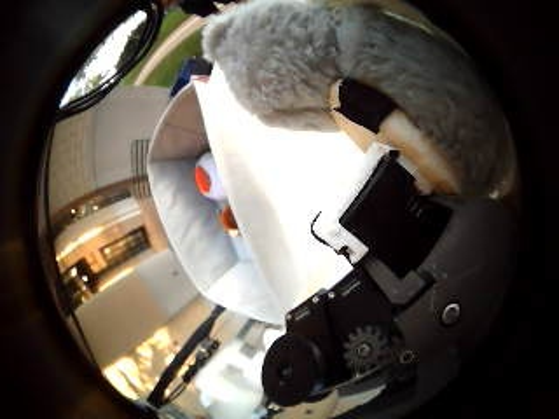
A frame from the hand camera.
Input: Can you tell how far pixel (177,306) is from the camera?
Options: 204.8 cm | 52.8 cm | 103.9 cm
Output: 204.8 cm
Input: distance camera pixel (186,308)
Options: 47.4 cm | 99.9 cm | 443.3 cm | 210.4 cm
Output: 210.4 cm
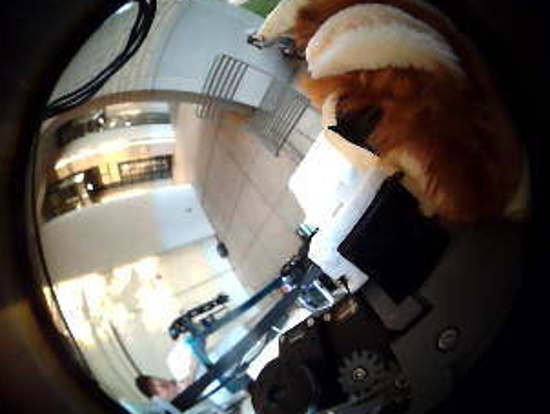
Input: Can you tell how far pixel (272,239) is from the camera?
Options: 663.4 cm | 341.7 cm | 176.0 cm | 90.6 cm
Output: 176.0 cm
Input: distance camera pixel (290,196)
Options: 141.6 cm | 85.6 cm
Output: 141.6 cm
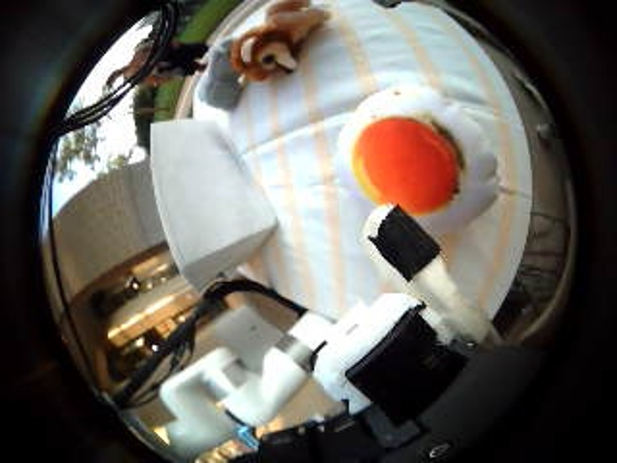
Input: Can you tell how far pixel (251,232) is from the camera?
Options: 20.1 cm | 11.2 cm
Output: 20.1 cm
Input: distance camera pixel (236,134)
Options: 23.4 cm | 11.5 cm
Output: 23.4 cm
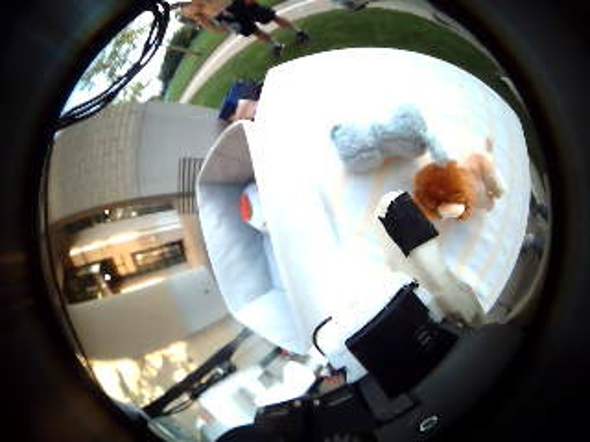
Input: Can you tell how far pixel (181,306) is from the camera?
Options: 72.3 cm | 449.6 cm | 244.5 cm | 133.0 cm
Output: 244.5 cm
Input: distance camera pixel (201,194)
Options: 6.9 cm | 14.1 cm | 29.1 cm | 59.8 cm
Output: 29.1 cm
